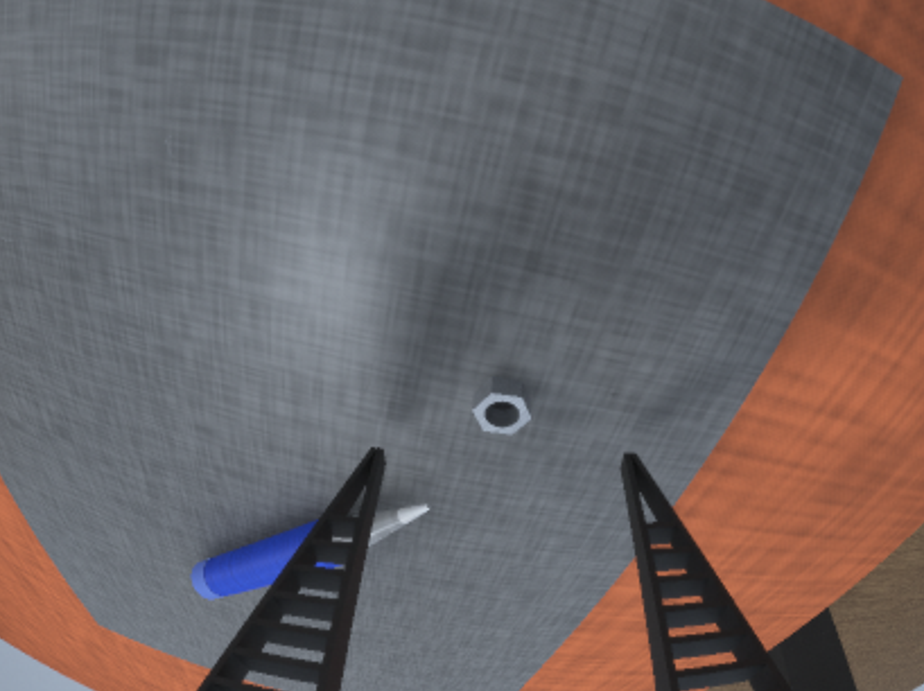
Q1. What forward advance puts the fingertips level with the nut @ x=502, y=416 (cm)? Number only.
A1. 0.7

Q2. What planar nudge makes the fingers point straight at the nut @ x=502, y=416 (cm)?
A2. left: 0.0 / up: 0.9

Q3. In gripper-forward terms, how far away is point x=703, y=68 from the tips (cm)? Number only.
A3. 0.9

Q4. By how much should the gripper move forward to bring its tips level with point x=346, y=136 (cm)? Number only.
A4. 0.9

